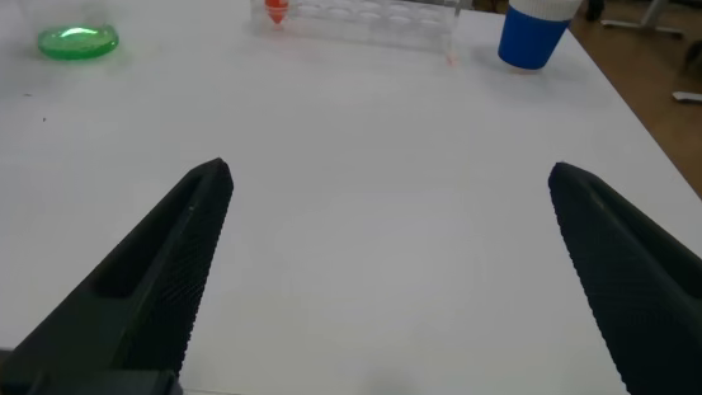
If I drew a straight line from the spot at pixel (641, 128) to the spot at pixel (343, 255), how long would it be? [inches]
14.3 inches
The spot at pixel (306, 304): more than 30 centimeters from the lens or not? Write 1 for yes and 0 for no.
0
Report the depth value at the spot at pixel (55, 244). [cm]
26.6 centimeters
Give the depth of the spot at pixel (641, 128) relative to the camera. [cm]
42.5 centimeters
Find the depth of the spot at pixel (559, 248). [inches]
11.8 inches
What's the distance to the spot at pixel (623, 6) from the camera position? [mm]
2967 millimeters
